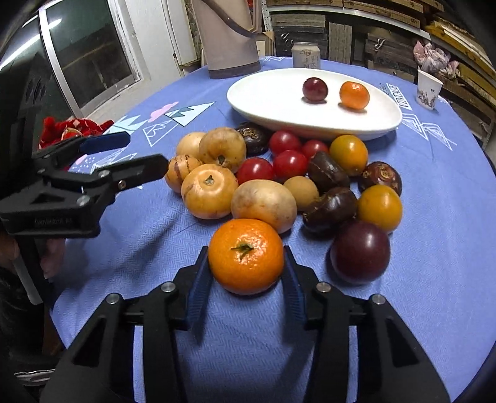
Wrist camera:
the mandarin located at (245, 249) broader than 20 millimeters
Answer yes or no. Answer: yes
How far does the mandarin located at (245, 249) lie from the point of view of this shot? Use millimeters. A rough figure will do. Tell me briefly. Answer: Approximately 98 millimeters.
Pick the farther one: the striped yellow-orange fruit located at (181, 165) or the blue cloth. Tell me briefly. Answer: It's the striped yellow-orange fruit.
